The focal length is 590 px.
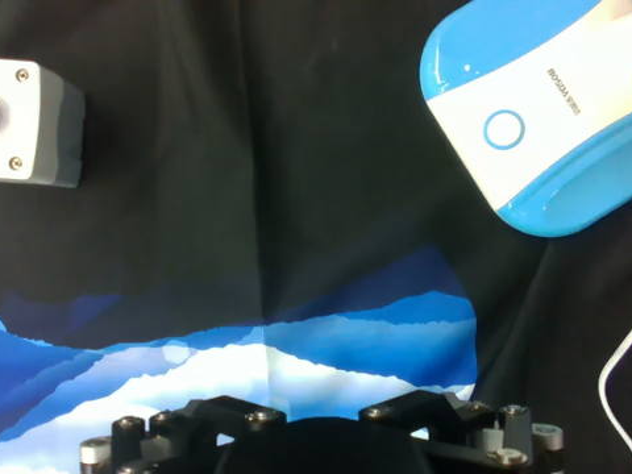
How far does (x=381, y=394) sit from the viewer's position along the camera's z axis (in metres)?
0.422

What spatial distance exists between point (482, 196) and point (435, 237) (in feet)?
0.146

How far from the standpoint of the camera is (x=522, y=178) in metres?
0.390

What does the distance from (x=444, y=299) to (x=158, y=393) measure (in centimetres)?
21.2

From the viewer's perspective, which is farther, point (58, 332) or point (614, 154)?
point (58, 332)

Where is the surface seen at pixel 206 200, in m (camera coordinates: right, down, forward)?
(-0.077, -0.025, 0.417)

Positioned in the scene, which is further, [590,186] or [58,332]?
[58,332]

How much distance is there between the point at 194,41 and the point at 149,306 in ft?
0.612

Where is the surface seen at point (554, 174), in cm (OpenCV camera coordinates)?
(15.7, -4.1, 38.8)

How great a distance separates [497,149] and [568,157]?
0.151 feet

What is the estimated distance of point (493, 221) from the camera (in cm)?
41.8

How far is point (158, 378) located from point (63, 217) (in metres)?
0.130

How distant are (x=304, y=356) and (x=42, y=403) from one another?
7.30 inches

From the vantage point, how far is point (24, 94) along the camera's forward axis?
35.1 centimetres

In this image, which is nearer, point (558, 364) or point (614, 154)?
point (614, 154)

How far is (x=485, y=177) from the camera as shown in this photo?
39.8 centimetres

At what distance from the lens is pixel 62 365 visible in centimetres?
42.3

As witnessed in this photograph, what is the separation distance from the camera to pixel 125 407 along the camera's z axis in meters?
0.424

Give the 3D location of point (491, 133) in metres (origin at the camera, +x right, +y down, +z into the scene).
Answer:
(0.116, -0.068, 0.390)

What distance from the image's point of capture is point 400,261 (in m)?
0.419

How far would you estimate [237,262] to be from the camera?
1.371 ft
